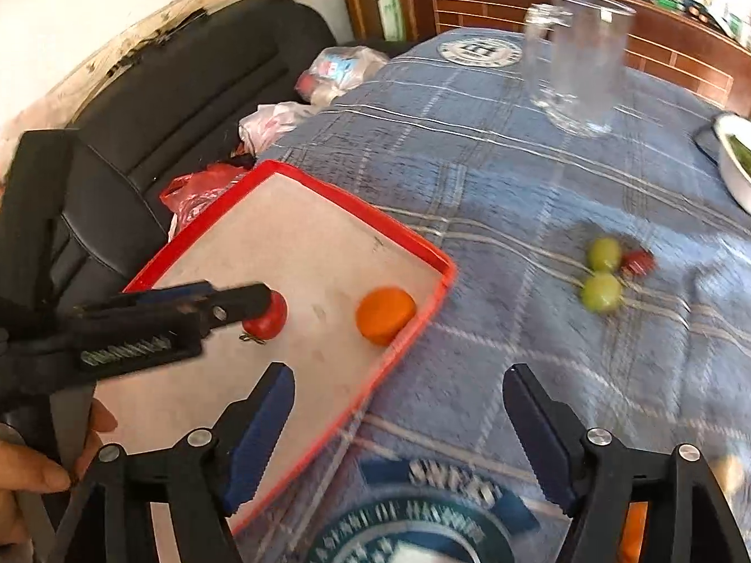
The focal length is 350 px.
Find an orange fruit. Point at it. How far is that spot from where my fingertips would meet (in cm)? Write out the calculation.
Where the fingertips would meet: pixel (399, 371), depth ≈ 12.9 cm
Orange fruit: pixel (386, 309), depth ≈ 19.4 cm
Forward = object depth − fingertip depth = 19.4 − 12.9 = 6.5 cm
Right of the fingertips ≈ -0.7 cm
Down from the fingertips ≈ -1.8 cm
Total distance = √(forward² + right² + down²) = √(6.5² + (-0.7)² + (-1.8)²) = 6.8 cm
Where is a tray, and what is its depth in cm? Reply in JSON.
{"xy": [282, 228], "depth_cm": 27.2}
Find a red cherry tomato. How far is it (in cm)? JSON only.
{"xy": [267, 327], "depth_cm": 20.4}
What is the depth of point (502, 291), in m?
0.22
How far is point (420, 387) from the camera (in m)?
0.20
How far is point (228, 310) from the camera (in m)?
0.15
